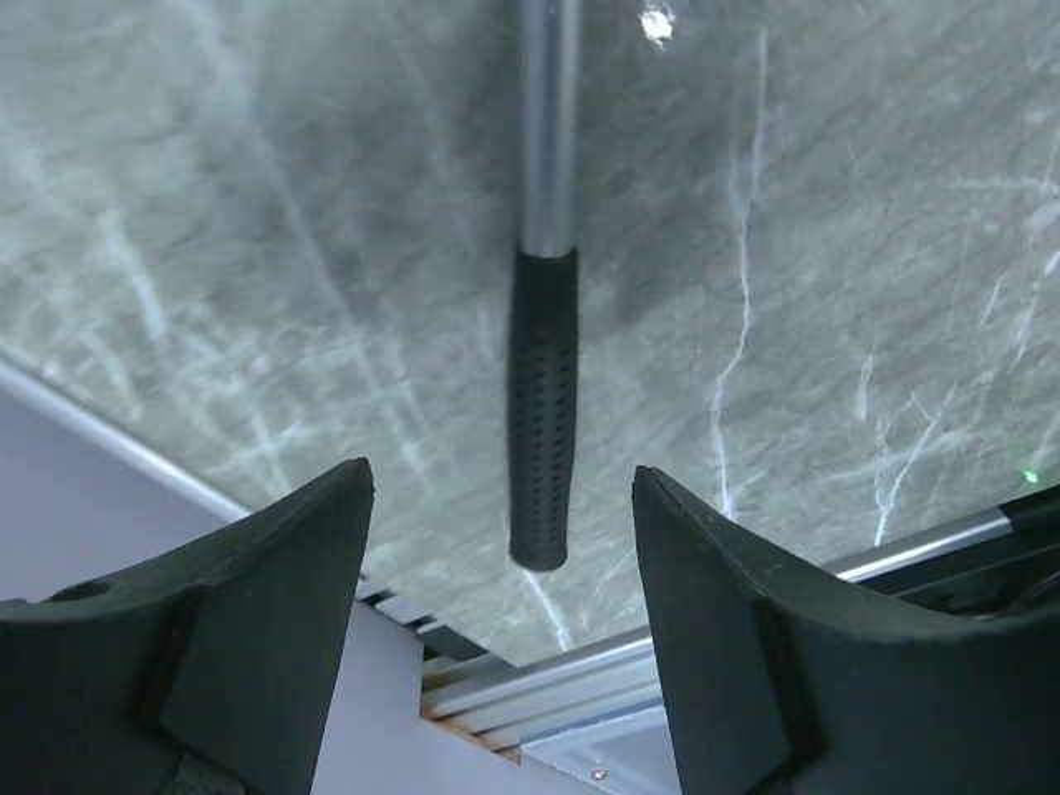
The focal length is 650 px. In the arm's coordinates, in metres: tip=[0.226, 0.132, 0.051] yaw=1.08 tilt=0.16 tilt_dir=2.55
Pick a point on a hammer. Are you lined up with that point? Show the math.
Hammer: at (544, 406)
Spot straight below the gripper: (505, 383)
Offset right in the picture ≈ 0.010 m
Offset up in the picture ≈ -0.005 m
Picture right, in the arm's axes = (cos(yaw), sin(yaw)) = (cos(1.08), sin(1.08)) = (0.471, 0.882)
Picture up, in the arm's axes = (-sin(yaw), cos(yaw)) = (-0.882, 0.471)
Move = offset right × picture right + offset up × picture up = 0.010 × (0.471, 0.882) + (-0.005) × (-0.882, 0.471) = (0.009, 0.006) m
Goal = tip + move = (0.226, 0.132) + (0.009, 0.006) = (0.235, 0.138) m
Length of the move = √(0.009² + 0.006²) = 0.011 m
Lined up (within 0.02 m)? 0.011 < 0.02, so yes
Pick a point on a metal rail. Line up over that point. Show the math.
Metal rail: at (623, 663)
Spot straight below the gripper: (505, 383)
Offset right in the picture ≈ 0.052 m
Offset up in the picture ≈ -0.189 m
Picture right, in the arm's axes = (cos(yaw), sin(yaw)) = (cos(1.08), sin(1.08)) = (0.471, 0.882)
Picture up, in the arm's axes = (-sin(yaw), cos(yaw)) = (-0.882, 0.471)
Move = offset right × picture right + offset up × picture up = 0.052 × (0.471, 0.882) + (-0.189) × (-0.882, 0.471) = (0.191, -0.043) m
Goal = tip + move = (0.226, 0.132) + (0.191, -0.043) = (0.417, 0.089) m
Length of the move = √(0.191² + (-0.043)²) = 0.196 m
Lined up before moving (within 0.02 m)? 0.196 ≥ 0.02, so no
